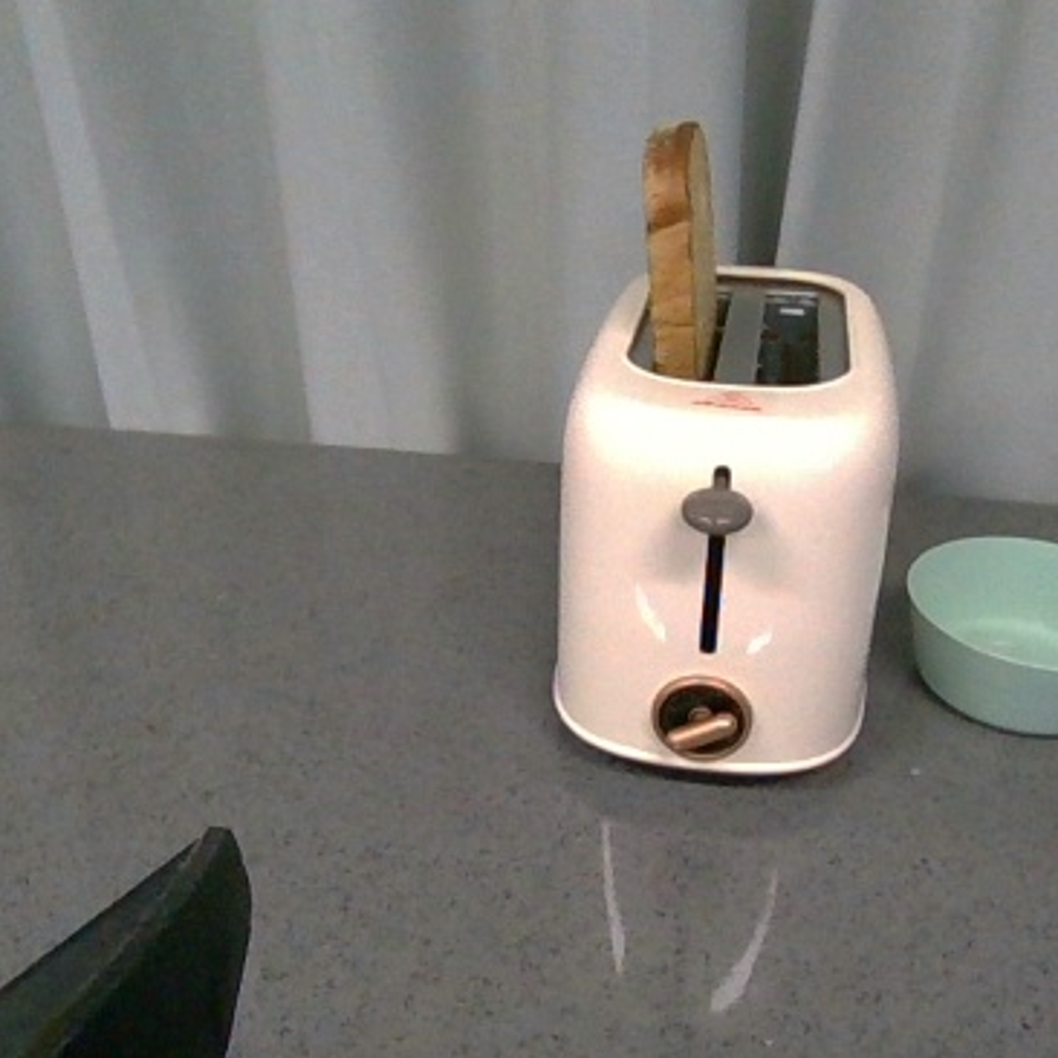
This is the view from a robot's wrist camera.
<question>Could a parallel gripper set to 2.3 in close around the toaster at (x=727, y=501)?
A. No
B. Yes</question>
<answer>A.</answer>
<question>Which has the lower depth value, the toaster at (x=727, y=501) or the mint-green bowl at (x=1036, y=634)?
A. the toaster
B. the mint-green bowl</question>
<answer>A.</answer>
